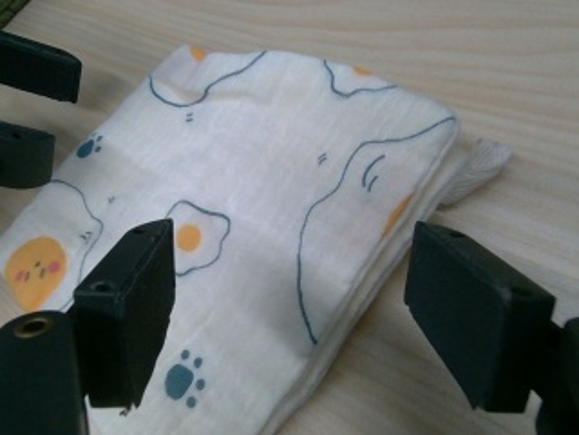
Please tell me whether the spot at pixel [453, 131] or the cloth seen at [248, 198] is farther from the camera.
Looks like the cloth seen at [248, 198].
